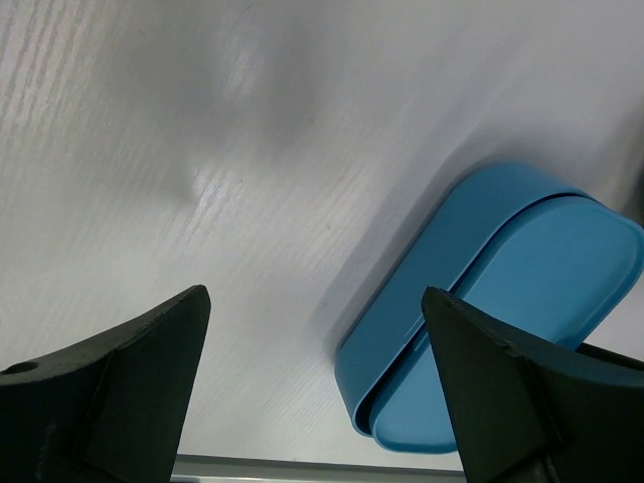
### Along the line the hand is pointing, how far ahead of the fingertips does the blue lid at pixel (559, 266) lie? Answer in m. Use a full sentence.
The forward offset of the blue lid at pixel (559, 266) from the gripper's fingertips along the tool axis is 0.041 meters.

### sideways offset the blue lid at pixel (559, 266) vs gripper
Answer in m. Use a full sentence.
The TCP must translate sideways to align with the blue lid at pixel (559, 266), by 0.124 meters to the right.

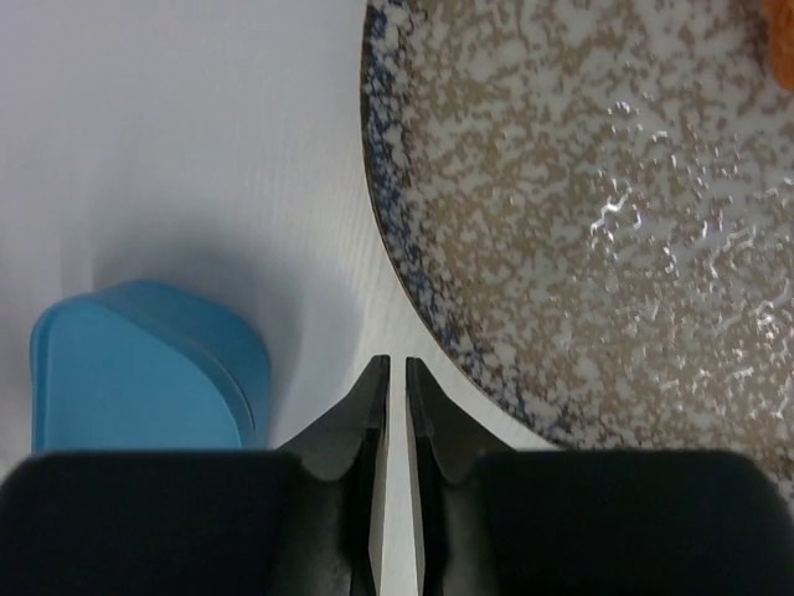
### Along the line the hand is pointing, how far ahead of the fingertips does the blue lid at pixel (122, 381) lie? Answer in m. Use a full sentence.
The forward offset of the blue lid at pixel (122, 381) from the gripper's fingertips along the tool axis is 0.017 meters.

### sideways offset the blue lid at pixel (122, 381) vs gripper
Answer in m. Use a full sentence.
The TCP must translate sideways to align with the blue lid at pixel (122, 381), by 0.108 meters to the left.

